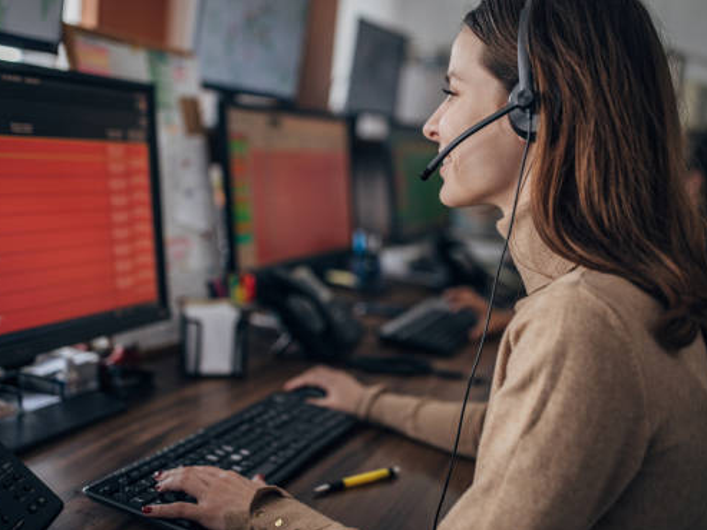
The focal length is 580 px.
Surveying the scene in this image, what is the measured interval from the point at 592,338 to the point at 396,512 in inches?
13.5

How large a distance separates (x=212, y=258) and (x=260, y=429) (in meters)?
0.62

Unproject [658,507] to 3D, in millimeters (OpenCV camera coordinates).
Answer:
(294, 234, 556)

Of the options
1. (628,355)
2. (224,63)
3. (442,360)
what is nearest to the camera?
(628,355)

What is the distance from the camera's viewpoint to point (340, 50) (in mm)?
3884

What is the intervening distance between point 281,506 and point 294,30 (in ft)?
4.64

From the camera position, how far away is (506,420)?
0.53 metres

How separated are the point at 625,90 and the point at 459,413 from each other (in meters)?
0.50

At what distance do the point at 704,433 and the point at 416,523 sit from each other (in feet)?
1.06

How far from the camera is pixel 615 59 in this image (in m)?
0.61

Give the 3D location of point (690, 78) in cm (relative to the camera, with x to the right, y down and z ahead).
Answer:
(241, -134, 415)

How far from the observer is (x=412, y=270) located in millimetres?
2211

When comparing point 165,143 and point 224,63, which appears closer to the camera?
point 165,143

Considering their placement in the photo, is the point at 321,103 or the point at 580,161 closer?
the point at 580,161

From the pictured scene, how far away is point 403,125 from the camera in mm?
2006

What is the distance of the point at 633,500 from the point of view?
1.80 ft

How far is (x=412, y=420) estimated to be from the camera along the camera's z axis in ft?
2.88

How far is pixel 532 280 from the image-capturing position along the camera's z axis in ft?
2.20

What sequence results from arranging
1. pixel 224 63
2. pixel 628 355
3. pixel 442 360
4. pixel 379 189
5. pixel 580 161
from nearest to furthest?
1. pixel 628 355
2. pixel 580 161
3. pixel 442 360
4. pixel 224 63
5. pixel 379 189

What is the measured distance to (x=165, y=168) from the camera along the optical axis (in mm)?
1251

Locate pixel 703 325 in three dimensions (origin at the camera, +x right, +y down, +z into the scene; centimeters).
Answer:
(40, 7, 66)

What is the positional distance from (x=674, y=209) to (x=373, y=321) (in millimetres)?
972
